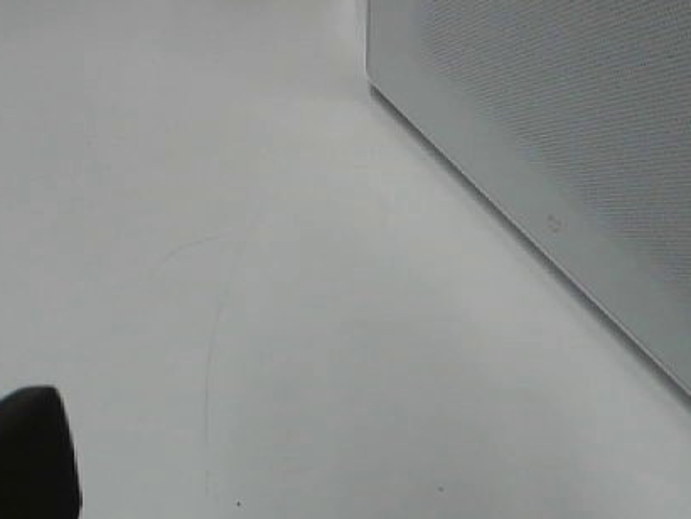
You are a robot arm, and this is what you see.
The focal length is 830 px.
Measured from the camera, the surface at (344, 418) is 15.7 in away.
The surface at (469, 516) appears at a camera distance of 14.4 in.
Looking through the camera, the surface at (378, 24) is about 19.5 in away.
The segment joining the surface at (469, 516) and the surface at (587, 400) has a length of 3.3 in.
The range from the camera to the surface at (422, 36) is 18.1 in.
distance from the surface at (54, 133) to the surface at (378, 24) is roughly 8.2 in
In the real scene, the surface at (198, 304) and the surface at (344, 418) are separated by 4.0 in, point to point.
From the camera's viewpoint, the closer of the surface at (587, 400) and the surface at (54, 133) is the surface at (587, 400).
